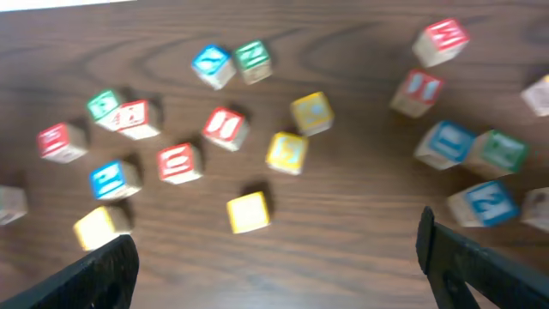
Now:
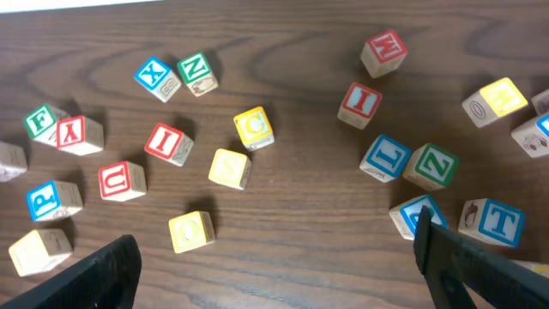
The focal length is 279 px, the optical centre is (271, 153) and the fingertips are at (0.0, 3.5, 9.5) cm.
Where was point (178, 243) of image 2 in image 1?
[236, 224]
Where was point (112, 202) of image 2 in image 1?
[169, 185]
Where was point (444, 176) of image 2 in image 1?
[514, 162]
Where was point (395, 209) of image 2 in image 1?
[456, 195]
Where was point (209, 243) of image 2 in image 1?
[266, 225]
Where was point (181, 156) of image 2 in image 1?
[238, 141]
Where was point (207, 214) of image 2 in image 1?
[264, 196]
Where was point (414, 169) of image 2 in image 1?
[478, 155]
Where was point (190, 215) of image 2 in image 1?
[250, 197]
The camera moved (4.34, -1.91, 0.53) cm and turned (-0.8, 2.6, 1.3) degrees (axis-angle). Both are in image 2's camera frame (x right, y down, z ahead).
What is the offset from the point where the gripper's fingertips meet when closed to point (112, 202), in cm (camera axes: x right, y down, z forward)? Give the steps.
In image 1: (169, 185)
Lens distortion: small
Corrected for the turn = (169, 185) rotated by (0.8, -2.6, -1.3) degrees = (155, 184)
Disparity in x = 155 - 112 = 43 px
Pixels from centre = 155 - 271 = -116 px
Depth = (focal length * move right - pixels from centre * move ahead) / disparity = (279 * 4.34 - (-116) * 0.53) / 43 = (1210.86 - (-61.48)) / 43 = 1272.34 / 43 = 29.6 cm
Right of the camera = (x - centre x) * depth / focal length = (112 - 271) * 29.6 / 279 = -16.9 cm
Down from the camera = (y - centre y) * depth / focal length = (202 - 153) * 29.6 / 279 = 5.2 cm
Offset = (right, down, depth) - fingertips = (-16.9, 5.2, 29.6) - (0.0, 3.5, 9.5) = (-16.9, 1.7, 20.1) cm
Between the fingers? no
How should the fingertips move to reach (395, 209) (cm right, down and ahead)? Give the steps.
In image 1: (456, 195)
Lens distortion: small
Corrected for the turn = (456, 195) rotated by (0.8, -2.6, -1.3) degrees = (439, 186)
Disparity in x = 439 - 395 = 44 px
Pixels from centre = 439 - 271 = 168 px
Depth = (focal length * move right - pixels from centre * move ahead) / disparity = (279 * 4.34 - 168 * 0.53) / 44 = (1210.86 - 89.04) / 44 = 1121.82 / 44 = 25.5 cm
Right of the camera = (x - centre x) * depth / focal length = (395 - 271) * 25.5 / 279 = 11.3 cm
Down from the camera = (y - centre y) * depth / focal length = (209 - 153) * 25.5 / 279 = 5.1 cm
Offset = (right, down, depth) - fingertips = (11.3, 5.1, 25.5) - (0.0, 3.5, 9.5) = (11.3, 1.6, 16.0) cm
Between the fingers? no
